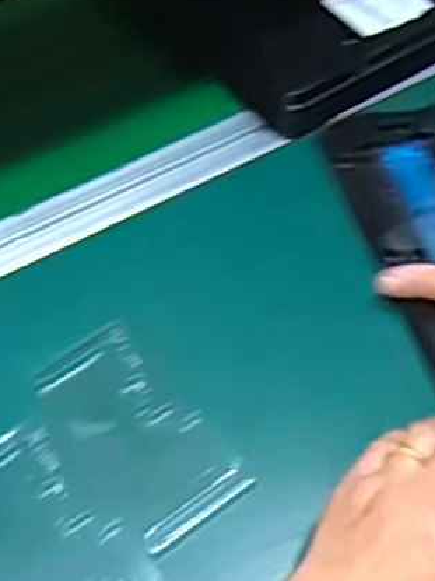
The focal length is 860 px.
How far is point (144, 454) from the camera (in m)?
0.483
